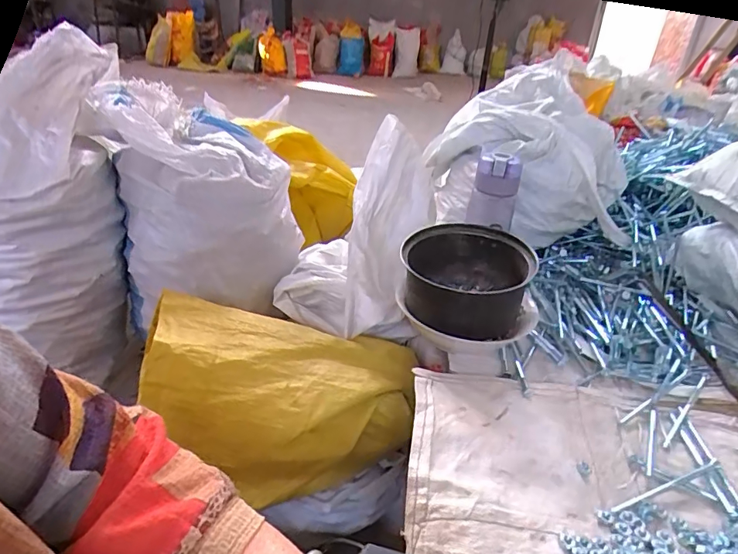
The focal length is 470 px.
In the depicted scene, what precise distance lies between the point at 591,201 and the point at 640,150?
0.468 metres

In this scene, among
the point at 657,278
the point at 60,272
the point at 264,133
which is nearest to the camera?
the point at 60,272

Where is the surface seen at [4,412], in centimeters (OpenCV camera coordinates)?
(-18.2, 6.8, 23.7)

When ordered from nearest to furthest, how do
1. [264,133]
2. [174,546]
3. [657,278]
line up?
[174,546] → [657,278] → [264,133]

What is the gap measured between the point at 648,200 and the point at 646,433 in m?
0.743

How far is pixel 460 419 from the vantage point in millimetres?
515

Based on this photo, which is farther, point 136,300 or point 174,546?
point 136,300

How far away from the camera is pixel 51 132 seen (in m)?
0.589

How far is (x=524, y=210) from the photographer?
805 mm

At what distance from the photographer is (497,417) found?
536 millimetres

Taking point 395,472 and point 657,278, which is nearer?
point 395,472

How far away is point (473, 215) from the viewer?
2.674 ft

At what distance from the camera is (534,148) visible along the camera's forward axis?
82.6cm

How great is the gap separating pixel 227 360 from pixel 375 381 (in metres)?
0.196

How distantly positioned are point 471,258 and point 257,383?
364 millimetres

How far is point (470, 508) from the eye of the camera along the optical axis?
16.97 inches

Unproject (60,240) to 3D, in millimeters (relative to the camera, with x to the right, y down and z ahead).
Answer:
(-397, -47, 611)

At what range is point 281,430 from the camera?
54.4cm

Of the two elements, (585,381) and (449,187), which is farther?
(449,187)

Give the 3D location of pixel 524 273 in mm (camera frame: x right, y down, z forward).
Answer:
(214, -5, 650)

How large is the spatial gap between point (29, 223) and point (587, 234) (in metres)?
0.948

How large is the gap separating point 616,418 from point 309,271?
1.525 feet

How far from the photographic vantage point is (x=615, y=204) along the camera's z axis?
3.325 ft
